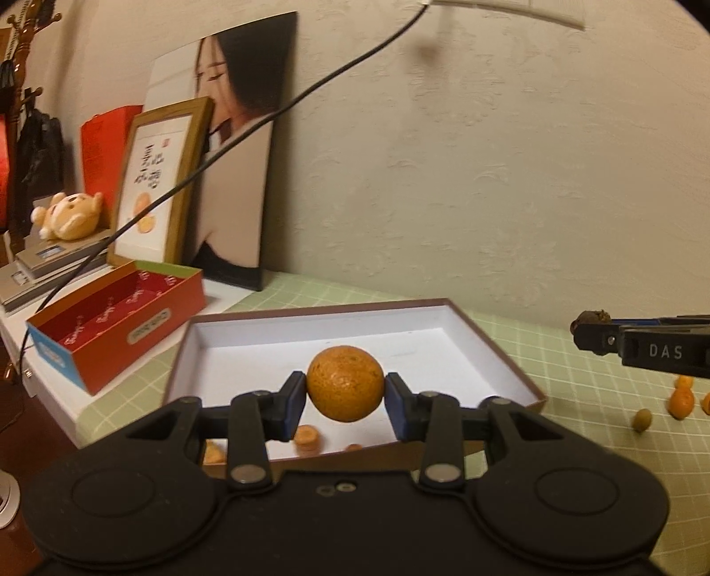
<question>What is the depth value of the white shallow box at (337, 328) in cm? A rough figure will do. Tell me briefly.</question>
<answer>Around 41 cm.</answer>
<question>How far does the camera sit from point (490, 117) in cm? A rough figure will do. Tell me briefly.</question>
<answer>The depth is 39 cm.</answer>
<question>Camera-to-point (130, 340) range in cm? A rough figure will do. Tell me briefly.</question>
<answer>Around 33 cm.</answer>
